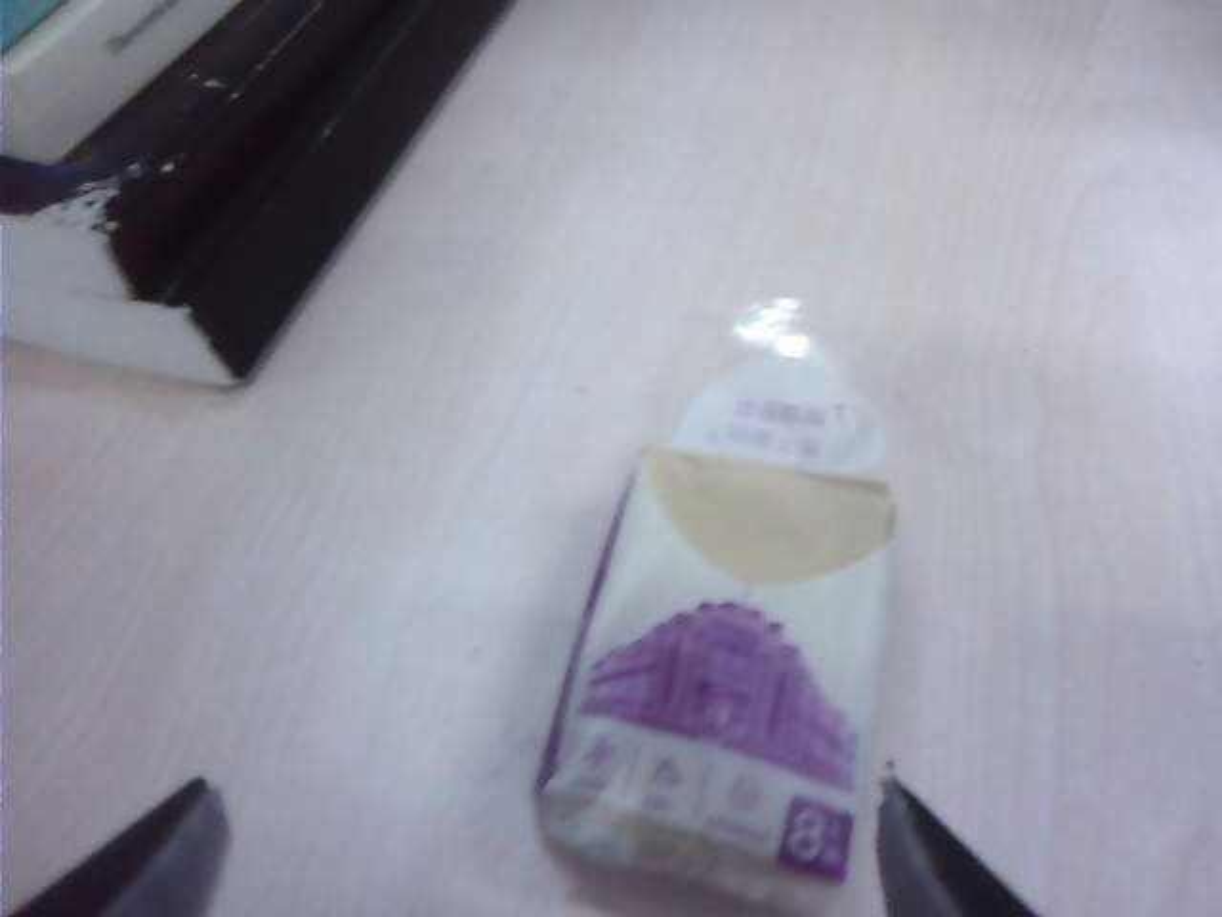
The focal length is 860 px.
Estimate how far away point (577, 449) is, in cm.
20.8
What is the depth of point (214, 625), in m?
0.183
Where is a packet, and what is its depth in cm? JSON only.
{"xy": [707, 753], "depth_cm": 13.9}
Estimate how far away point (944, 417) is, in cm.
21.3
